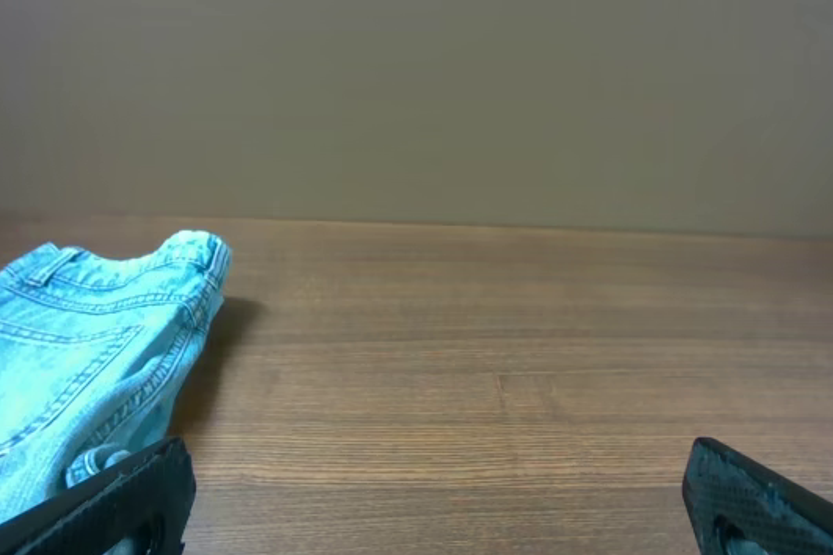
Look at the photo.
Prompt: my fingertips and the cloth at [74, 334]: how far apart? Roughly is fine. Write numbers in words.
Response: thirty-six centimetres

